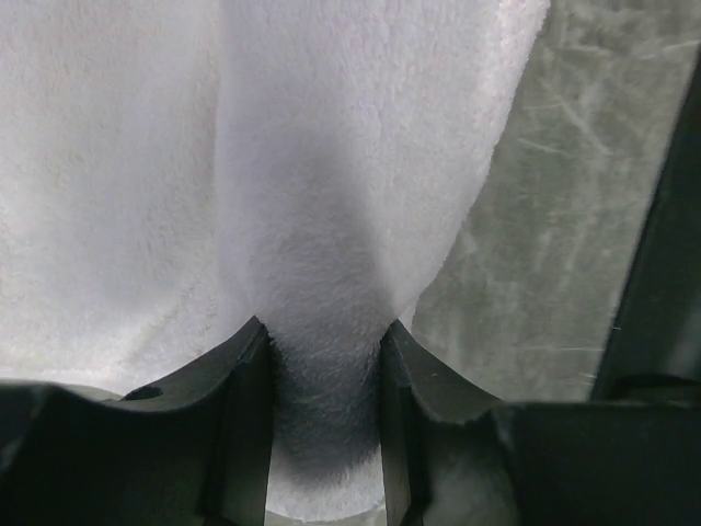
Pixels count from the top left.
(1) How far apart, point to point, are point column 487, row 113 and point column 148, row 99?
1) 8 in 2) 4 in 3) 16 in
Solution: 2
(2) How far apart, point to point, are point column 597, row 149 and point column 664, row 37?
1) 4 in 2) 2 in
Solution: 2
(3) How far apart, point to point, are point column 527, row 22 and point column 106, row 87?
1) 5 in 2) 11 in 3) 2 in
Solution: 1
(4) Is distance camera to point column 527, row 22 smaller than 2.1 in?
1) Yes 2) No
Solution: 2
